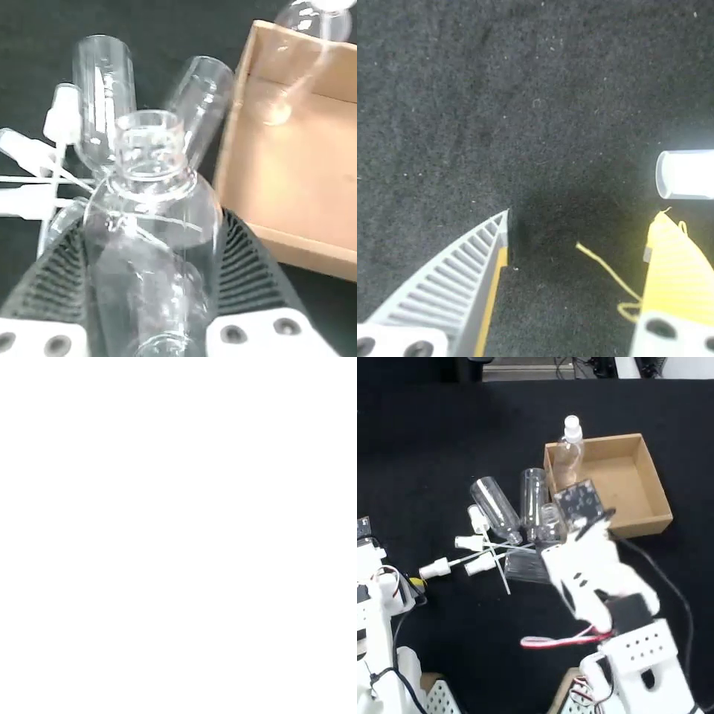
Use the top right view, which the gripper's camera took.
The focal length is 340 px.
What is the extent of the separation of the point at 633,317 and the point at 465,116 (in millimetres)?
109

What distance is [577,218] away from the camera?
13.9cm

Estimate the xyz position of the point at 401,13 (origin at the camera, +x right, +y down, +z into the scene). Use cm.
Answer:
(-5.1, -6.2, 12.9)

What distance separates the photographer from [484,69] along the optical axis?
5.14 inches

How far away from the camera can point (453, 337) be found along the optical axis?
0.077 meters

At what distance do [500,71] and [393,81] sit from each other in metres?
0.042

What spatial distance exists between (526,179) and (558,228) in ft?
0.080

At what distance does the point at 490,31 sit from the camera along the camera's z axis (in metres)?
0.129

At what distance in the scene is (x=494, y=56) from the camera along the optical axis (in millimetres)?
130

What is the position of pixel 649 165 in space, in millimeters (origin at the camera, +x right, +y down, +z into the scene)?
(46, -5, 135)

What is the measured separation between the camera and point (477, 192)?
138 mm

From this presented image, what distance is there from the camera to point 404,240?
0.466ft

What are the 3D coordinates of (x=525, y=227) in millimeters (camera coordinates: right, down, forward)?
(-4, 20, 140)

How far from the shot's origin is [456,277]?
0.095 meters

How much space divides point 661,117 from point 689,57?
24 mm

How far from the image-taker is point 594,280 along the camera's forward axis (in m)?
0.142

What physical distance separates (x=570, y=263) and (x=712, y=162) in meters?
0.068

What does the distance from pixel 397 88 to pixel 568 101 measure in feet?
0.219
